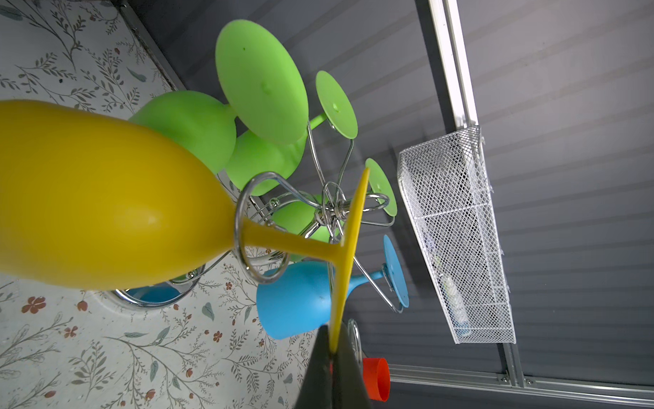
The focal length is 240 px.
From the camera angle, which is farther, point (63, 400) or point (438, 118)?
point (438, 118)

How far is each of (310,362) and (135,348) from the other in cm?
38.9

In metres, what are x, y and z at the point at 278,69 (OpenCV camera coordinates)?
(-0.035, -0.093, 0.176)

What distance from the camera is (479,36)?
32.4 centimetres

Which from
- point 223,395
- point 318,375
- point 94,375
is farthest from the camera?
point 223,395

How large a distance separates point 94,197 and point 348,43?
0.388 meters

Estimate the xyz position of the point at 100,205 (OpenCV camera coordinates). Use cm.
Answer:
(-8.3, 0.0, 9.0)

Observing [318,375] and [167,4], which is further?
[167,4]

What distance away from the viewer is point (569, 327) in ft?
1.800

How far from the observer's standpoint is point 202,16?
418mm

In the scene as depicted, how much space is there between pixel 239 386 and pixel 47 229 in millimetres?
474

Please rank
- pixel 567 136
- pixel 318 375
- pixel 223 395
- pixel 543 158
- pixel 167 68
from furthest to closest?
pixel 167 68 > pixel 223 395 > pixel 543 158 > pixel 567 136 > pixel 318 375

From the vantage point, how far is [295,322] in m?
0.279

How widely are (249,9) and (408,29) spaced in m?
0.255

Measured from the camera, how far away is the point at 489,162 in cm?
40.6

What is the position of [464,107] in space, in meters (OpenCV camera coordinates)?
(0.206, -0.134, 0.352)

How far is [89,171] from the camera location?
89mm

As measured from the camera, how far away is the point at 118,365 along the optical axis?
1.036ft

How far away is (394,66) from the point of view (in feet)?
1.226

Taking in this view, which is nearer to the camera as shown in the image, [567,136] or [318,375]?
[318,375]

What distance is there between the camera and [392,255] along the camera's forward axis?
28.2 centimetres

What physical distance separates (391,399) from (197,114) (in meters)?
1.006

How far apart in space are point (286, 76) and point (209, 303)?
40.0 centimetres
